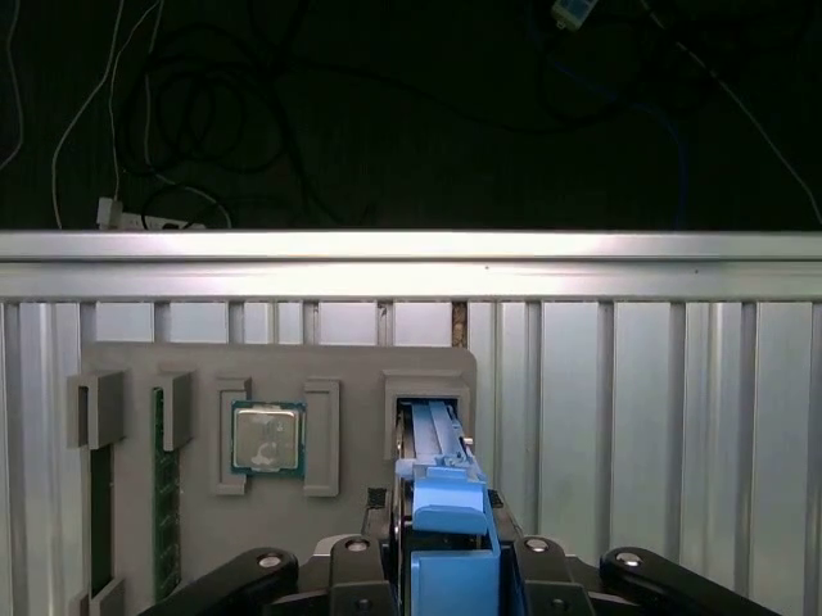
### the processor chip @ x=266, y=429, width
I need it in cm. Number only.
3.5

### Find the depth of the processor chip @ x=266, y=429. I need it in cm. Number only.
25.2

